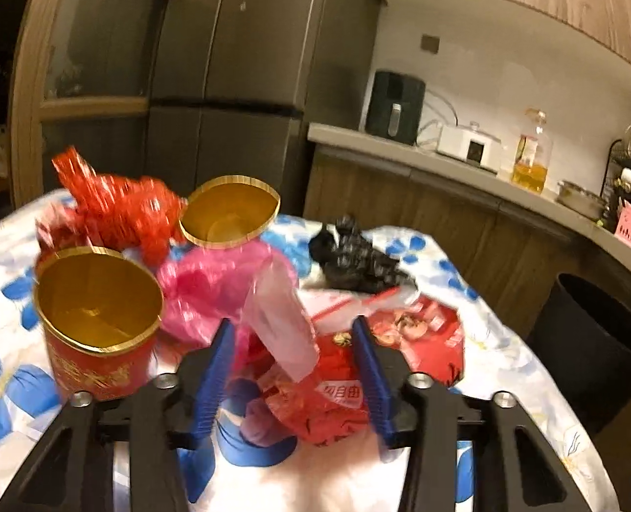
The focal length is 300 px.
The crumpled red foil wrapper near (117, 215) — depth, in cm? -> 17.4
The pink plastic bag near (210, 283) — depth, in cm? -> 17.0
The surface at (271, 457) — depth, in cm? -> 14.0
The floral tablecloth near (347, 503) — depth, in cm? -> 12.2
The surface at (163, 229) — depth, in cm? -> 17.3
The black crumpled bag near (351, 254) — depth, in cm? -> 27.7
